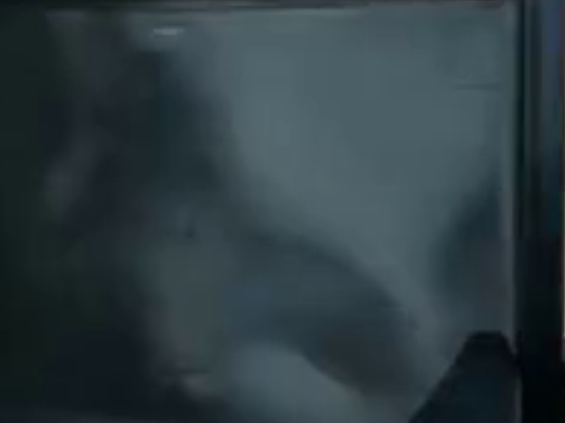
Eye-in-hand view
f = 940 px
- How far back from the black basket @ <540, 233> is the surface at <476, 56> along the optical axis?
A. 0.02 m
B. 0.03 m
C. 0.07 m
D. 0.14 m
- C. 0.07 m
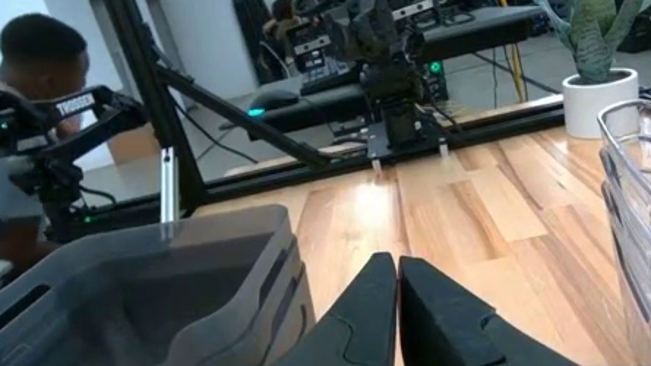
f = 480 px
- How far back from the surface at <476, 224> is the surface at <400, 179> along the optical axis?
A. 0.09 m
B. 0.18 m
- B. 0.18 m
